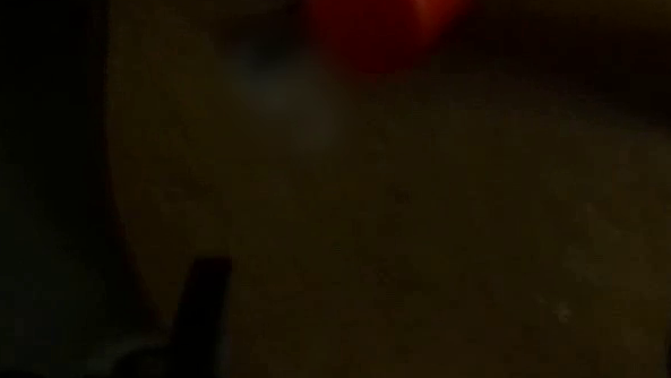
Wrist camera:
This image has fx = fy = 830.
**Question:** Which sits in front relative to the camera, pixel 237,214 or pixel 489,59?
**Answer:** Pixel 489,59.

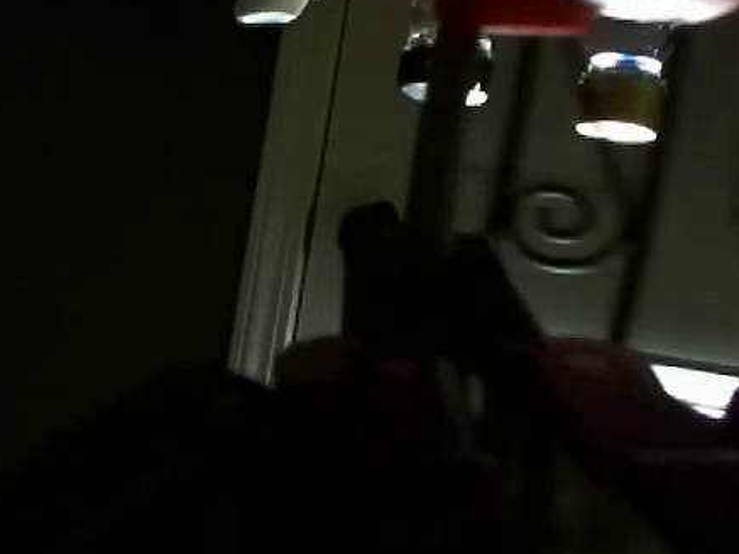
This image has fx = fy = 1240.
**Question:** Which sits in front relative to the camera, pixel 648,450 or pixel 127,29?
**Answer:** Pixel 648,450.

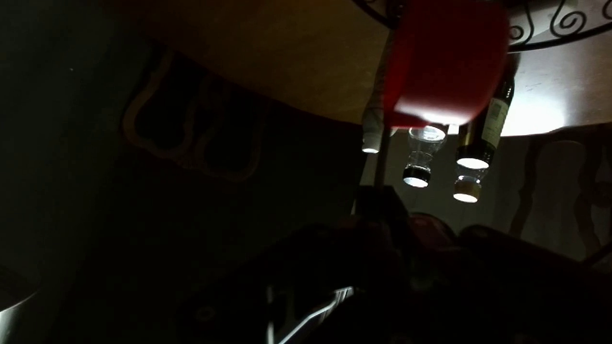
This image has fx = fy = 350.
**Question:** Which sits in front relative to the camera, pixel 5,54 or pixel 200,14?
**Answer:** Pixel 200,14.

